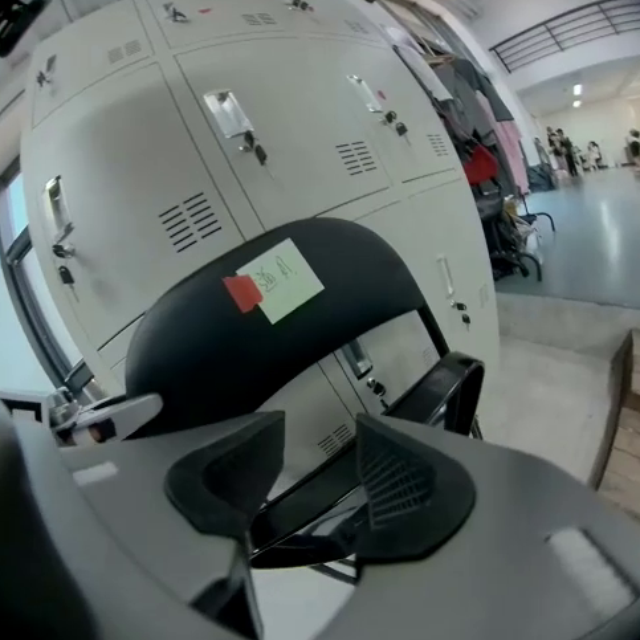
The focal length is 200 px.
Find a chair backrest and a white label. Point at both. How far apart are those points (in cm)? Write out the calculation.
Chair backrest: pixel (215, 361), depth ≈ 21.3 cm
White label: pixel (285, 280), depth ≈ 23.3 cm
Gap in the image plane ≈ 12.4 cm
Depth gap = 23.3 - 21.3 = 2.0 cm
Distance = √(gap in the image plane² + depth gap²) = √(12.4² + 2.0²) = 12.6 cm
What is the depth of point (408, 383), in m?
0.413
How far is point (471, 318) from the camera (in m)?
0.490
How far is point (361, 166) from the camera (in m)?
0.295
